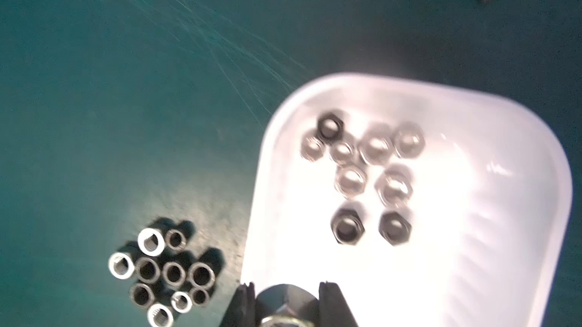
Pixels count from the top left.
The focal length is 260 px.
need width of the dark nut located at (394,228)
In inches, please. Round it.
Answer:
1 inch
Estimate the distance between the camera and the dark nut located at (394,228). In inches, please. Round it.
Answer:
8 inches
